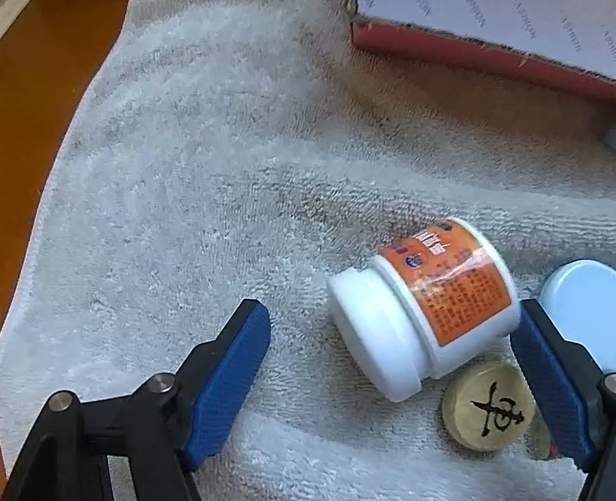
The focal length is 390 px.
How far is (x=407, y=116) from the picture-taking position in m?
0.14

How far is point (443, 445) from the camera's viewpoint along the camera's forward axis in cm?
11.6

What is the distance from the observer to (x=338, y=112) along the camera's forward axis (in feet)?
0.49

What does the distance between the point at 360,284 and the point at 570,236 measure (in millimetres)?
82

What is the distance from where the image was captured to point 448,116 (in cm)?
13.8

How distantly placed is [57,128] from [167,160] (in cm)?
8.5

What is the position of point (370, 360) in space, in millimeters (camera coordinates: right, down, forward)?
(15, 28, 95)

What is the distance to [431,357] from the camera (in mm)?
94

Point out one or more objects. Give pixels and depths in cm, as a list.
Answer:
- toppled white jar (423, 302): 9.2 cm

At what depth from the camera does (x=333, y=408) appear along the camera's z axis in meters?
0.12

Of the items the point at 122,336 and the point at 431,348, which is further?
the point at 122,336

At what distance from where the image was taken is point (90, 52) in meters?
0.18

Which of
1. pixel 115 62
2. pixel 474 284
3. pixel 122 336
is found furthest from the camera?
pixel 115 62

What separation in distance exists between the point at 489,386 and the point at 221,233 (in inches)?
4.12

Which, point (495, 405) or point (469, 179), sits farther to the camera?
point (469, 179)

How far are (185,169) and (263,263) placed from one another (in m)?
0.05

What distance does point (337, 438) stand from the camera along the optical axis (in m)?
0.12

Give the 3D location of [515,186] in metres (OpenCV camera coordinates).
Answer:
(0.081, -0.024, 0.135)
